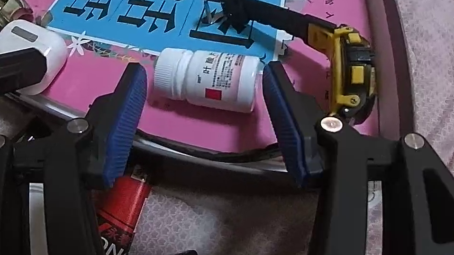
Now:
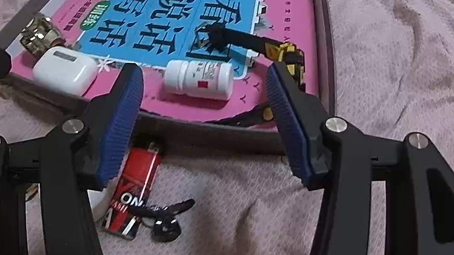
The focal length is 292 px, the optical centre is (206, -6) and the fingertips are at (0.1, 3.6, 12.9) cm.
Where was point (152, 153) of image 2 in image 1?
[138, 181]
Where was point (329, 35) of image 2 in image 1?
[394, 11]
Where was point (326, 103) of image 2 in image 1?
[392, 113]
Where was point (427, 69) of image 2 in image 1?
out of view
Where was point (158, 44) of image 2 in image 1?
[152, 18]
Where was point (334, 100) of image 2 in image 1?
[411, 109]
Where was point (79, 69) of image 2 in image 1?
[42, 52]
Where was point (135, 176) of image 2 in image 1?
[114, 213]
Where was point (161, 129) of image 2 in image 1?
[149, 153]
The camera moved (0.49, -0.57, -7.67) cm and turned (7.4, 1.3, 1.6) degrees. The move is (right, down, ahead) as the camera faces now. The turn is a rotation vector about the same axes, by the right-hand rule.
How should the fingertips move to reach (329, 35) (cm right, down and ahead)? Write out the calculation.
In image 1: (394, 11)
Lens distortion: too large to triangulate
Depth by eye ≈ 21.5 cm
Right of the camera ≈ 9.7 cm
Down from the camera ≈ 3.2 cm
Offset = (right, down, depth) - fingertips = (9.7, 3.2, 21.5) - (0.1, 3.6, 12.9) = (9.6, -0.4, 8.6) cm
Would the fingertips close on that exact spot? no
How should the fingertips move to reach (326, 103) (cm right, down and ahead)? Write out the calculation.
In image 1: (392, 113)
Lens distortion: too large to triangulate
Depth by eye ≈ 17.5 cm
Right of the camera ≈ 8.1 cm
Down from the camera ≈ 7.4 cm
Offset = (right, down, depth) - fingertips = (8.1, 7.4, 17.5) - (0.1, 3.6, 12.9) = (8.0, 3.8, 4.6) cm
Would the fingertips close on that exact spot? no
